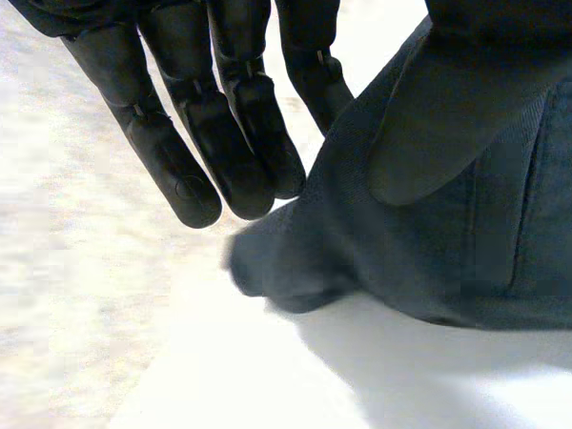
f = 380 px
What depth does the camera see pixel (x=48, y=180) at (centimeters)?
Approximately 45.6 centimeters.
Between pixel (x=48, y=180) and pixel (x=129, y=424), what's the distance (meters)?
I get 0.317 meters.
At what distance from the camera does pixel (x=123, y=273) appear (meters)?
It's roughly 0.499 meters from the lens.
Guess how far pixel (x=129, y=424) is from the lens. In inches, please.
18.1 inches or so.
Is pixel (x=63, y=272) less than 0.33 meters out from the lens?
nope
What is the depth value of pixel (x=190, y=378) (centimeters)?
I'd say 43.0 centimeters.
